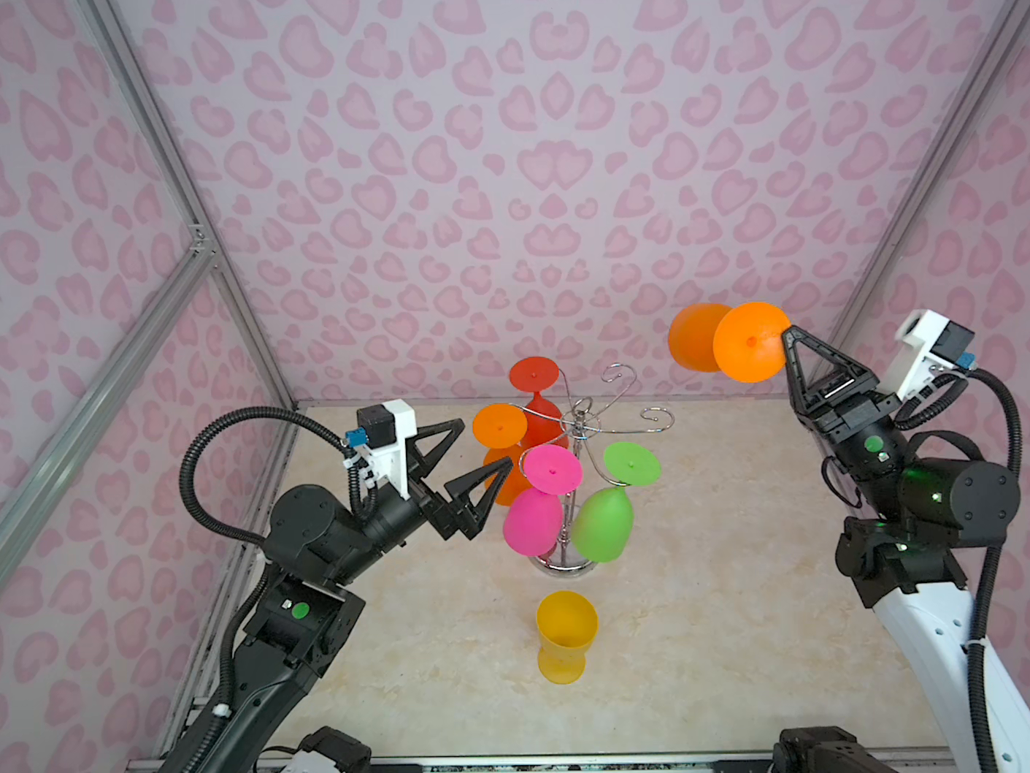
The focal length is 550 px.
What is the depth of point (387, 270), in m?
1.02
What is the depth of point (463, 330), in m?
1.12
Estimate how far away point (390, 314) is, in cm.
109.2
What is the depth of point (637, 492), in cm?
107.2
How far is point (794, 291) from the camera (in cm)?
105.9
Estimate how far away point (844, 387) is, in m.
0.49
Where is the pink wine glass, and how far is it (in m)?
(552, 472), 0.689 m
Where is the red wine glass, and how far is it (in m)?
(536, 375), 0.815 m
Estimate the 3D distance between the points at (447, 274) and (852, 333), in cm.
81.4
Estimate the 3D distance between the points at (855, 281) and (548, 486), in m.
0.80
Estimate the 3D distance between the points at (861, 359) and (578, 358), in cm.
56.7
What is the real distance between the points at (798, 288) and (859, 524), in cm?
69.6
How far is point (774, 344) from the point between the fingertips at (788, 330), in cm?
1.8
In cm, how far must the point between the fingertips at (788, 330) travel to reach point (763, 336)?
2.3
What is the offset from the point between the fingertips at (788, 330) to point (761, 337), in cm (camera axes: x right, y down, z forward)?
-2.5, 0.5, 0.3
